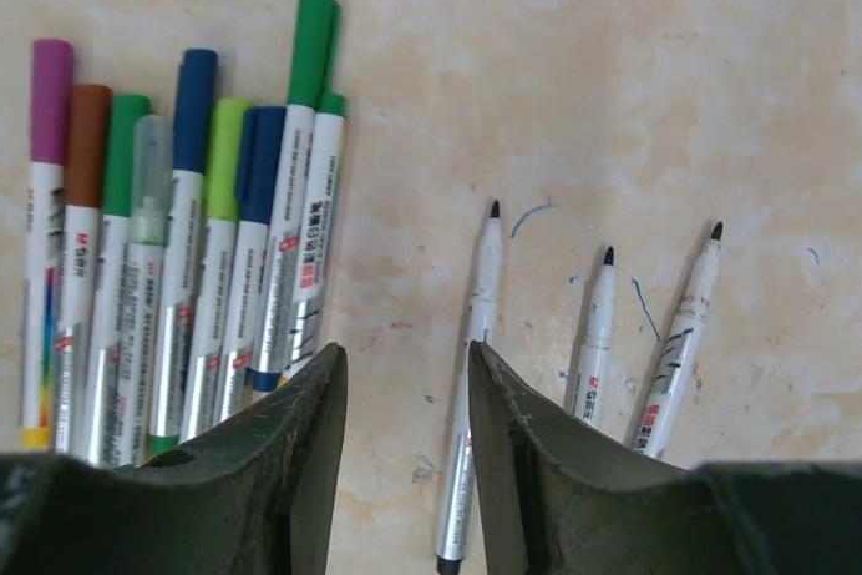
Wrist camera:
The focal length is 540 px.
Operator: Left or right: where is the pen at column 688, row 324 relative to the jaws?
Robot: right
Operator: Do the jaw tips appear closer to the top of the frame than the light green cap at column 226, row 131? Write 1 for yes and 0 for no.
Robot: 0
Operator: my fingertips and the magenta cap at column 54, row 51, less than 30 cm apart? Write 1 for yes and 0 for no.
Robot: 1
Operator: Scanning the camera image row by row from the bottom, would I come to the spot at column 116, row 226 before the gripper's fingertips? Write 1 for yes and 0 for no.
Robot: 0
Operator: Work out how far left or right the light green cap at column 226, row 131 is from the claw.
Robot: left: 6.3 cm
